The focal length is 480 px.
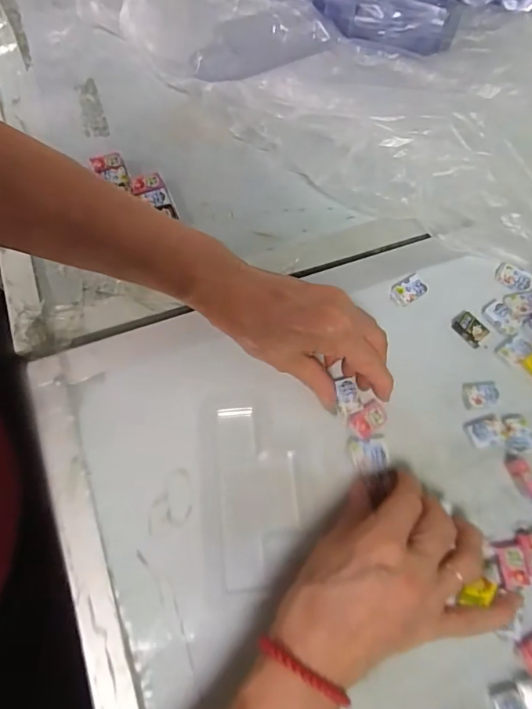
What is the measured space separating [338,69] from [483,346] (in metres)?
0.281

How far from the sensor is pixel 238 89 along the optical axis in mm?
424

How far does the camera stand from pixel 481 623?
0.874 feet

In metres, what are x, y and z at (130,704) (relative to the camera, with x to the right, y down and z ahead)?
(-0.080, 0.207, 0.290)

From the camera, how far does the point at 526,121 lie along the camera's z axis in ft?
1.301

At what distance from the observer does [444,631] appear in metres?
0.273

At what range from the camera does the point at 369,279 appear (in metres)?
0.390

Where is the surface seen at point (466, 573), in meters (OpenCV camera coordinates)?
(0.114, 0.125, 0.279)

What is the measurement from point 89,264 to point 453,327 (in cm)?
26.7

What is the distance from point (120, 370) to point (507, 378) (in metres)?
0.289

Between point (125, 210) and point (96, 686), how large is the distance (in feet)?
0.927

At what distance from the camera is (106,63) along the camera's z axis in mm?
464

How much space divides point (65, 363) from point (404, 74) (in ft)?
1.251

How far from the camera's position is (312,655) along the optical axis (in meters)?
0.248

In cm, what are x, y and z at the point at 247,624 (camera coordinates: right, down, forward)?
(-1.1, 16.9, 30.6)

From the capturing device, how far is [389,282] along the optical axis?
1.276 feet

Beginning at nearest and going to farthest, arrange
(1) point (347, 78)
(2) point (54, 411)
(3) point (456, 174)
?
(2) point (54, 411) → (3) point (456, 174) → (1) point (347, 78)

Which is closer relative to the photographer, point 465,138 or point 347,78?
point 465,138

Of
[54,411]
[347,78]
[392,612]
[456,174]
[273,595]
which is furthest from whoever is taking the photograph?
[347,78]

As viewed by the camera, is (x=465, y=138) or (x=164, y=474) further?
(x=465, y=138)

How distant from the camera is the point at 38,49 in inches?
18.56

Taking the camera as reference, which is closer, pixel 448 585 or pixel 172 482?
pixel 448 585

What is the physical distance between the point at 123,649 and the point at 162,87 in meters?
0.456
